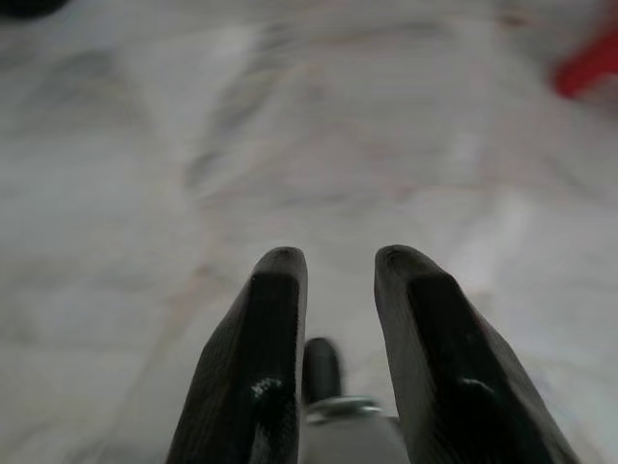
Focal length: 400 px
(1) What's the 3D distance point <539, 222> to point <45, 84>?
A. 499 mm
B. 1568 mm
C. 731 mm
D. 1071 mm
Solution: D
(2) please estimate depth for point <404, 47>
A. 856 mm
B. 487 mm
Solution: A
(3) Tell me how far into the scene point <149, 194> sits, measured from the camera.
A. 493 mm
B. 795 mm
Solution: B
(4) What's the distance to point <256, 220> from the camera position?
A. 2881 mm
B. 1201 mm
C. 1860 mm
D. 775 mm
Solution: D
